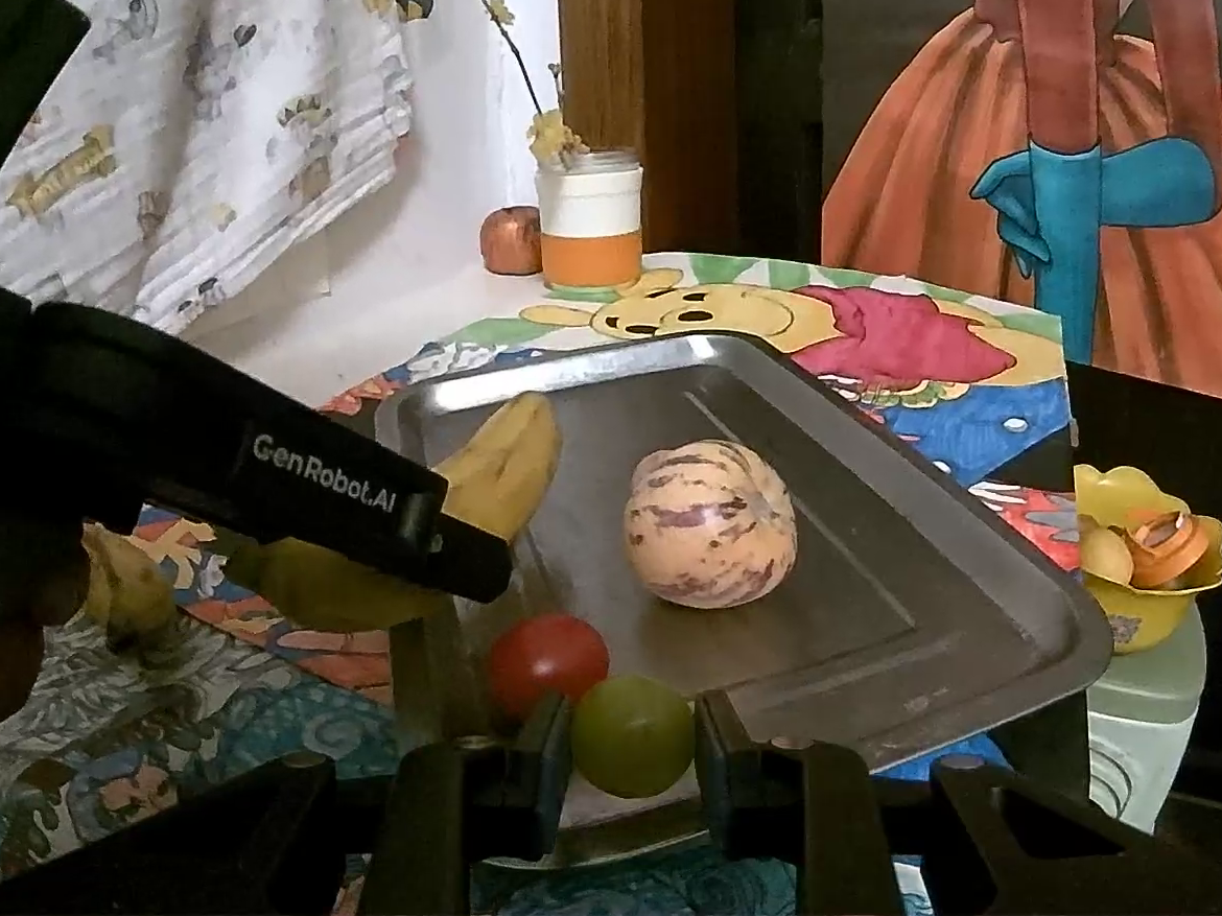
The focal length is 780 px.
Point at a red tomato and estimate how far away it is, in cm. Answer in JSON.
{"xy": [548, 661], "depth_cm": 19.4}
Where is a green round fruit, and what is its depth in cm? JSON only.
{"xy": [632, 734], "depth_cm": 12.8}
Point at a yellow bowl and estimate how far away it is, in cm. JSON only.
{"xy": [1147, 567], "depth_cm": 53.7}
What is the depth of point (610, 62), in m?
0.575
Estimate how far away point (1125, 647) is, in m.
0.556
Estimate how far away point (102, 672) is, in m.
0.215
